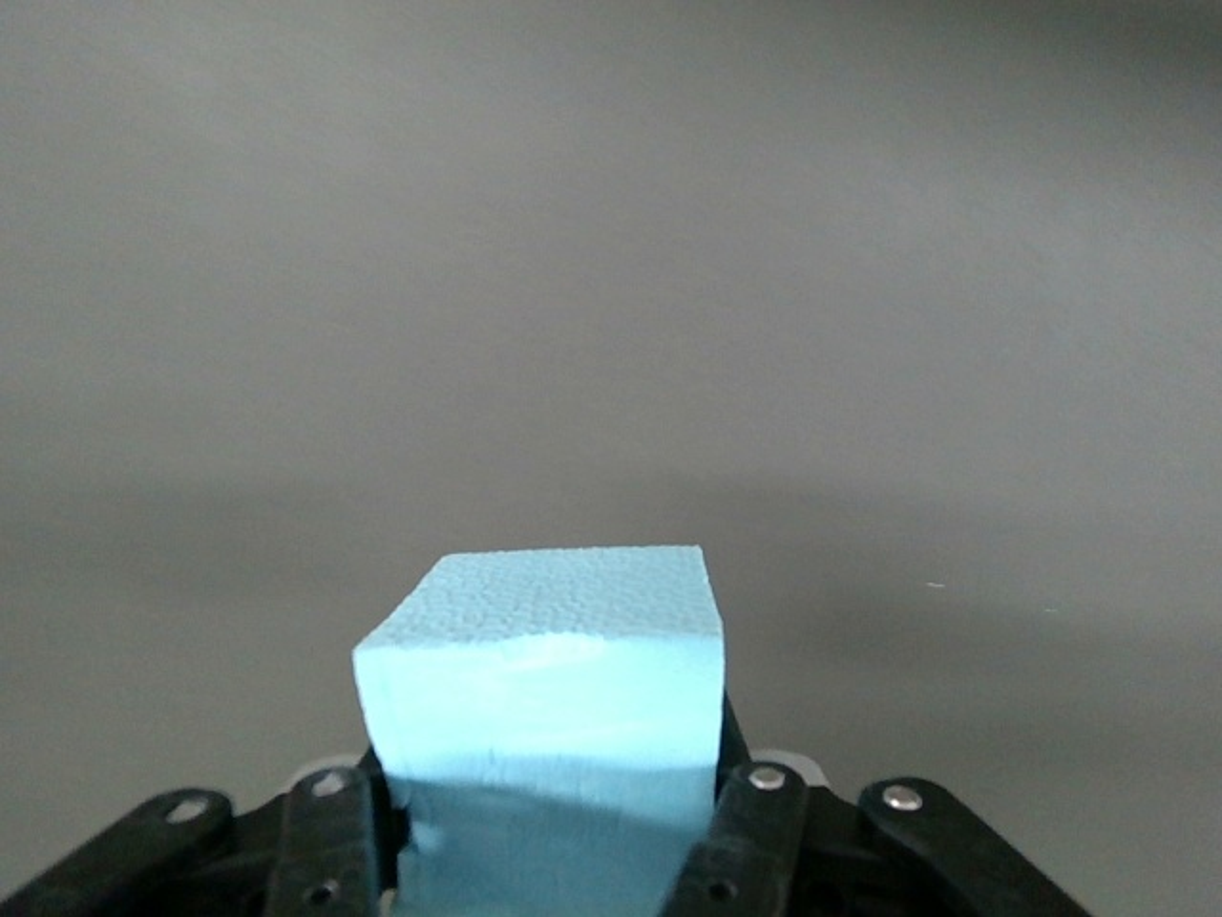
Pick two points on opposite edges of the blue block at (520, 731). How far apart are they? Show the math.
Physical size: about 5.7 cm
Edge pixels: (369, 731), (718, 731)
Apparent size = 718 - 369 = 349 px
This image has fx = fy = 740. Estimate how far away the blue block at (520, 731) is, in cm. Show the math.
Distance = focal length * physical size / apparent size = 740 * 5.7 / 349 = 12.1 cm
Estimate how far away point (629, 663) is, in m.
0.115
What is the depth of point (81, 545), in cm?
44.5
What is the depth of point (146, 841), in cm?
10.0
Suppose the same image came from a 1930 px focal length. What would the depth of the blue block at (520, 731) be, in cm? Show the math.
Distance = focal length * physical size / apparent size = 1930 * 5.7 / 349 = 31.5 cm
